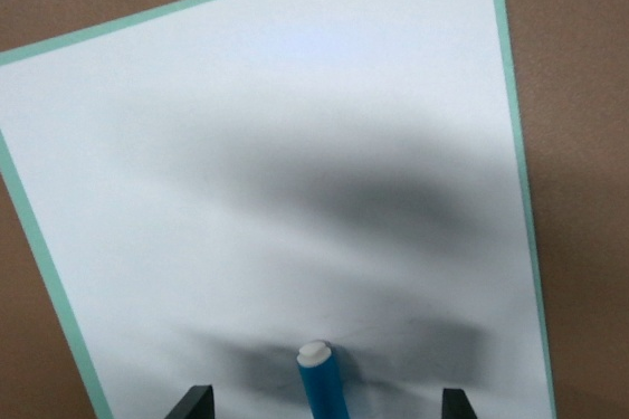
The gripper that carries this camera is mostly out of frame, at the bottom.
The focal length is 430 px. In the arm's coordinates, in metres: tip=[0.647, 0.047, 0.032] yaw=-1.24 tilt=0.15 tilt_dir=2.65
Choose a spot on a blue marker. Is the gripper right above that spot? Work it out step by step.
Blue marker: at (321, 382)
Going straight down, the gripper lands at: (341, 369)
Error right in the picture ≈ -0.009 m
Error up in the picture ≈ -0.003 m
Picture right, in the arm's axes = (cos(yaw), sin(yaw)) = (cos(-1.24), sin(-1.24)) = (0.325, -0.946)
Picture up, in the arm's axes = (-sin(yaw), cos(yaw)) = (0.946, 0.325)
Move = error right × picture right + error up × picture up = -0.009 × (0.325, -0.946) + (-0.003) × (0.946, 0.325) = (-0.006, 0.008) m
New position = tip + move = (0.647, 0.047) + (-0.006, 0.008) = (0.641, 0.055) m
Distance to move = √((-0.006)² + 0.008²) = 0.010 m
Lined up (within 0.02 m)? 0.010 < 0.02, so yes
